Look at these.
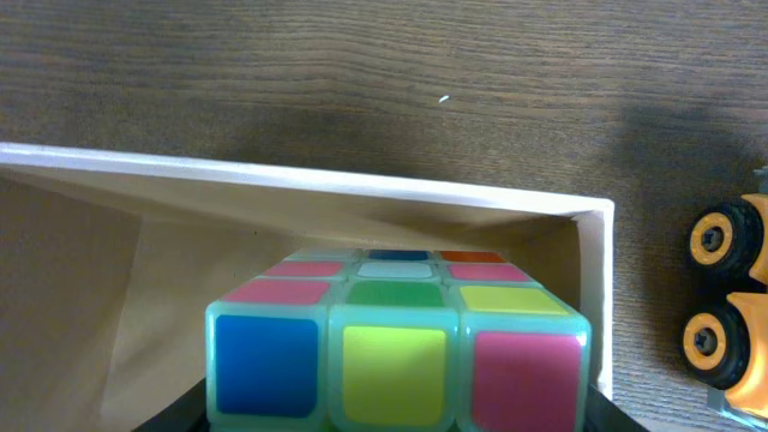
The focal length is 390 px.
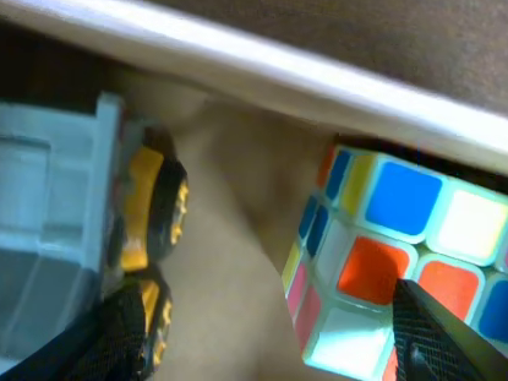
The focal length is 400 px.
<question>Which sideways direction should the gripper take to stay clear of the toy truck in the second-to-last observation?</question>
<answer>Left.</answer>
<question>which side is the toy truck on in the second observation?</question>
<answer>Left.</answer>
